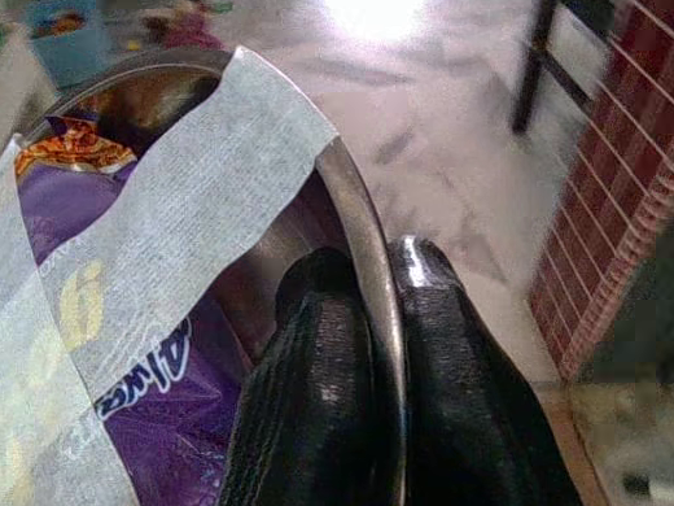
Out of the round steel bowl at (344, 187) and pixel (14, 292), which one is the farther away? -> pixel (14, 292)
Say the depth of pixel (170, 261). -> around 9.9 cm
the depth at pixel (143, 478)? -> around 9.2 cm
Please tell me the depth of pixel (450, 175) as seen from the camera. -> around 115.3 cm
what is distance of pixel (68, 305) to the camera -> around 10.8 cm
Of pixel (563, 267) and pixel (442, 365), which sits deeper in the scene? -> pixel (563, 267)
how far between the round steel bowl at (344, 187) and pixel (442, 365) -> around 3.3 cm
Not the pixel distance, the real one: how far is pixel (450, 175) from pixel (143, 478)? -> around 111.6 cm
